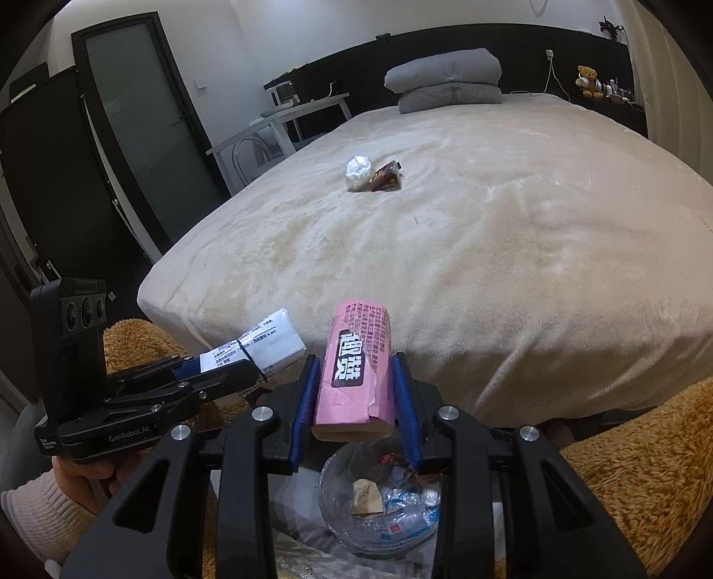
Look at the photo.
<question>How far does the camera sit from pixel x=362, y=518 (millimeters)? Leave out the unit.</question>
<answer>421</answer>
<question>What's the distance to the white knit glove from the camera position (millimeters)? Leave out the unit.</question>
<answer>Can't see any white knit glove</answer>
<question>Give a pixel on a pink snack box, and its distance along the optical axis in millimeters.</question>
<answer>x=356, y=369, 101 millimeters</answer>
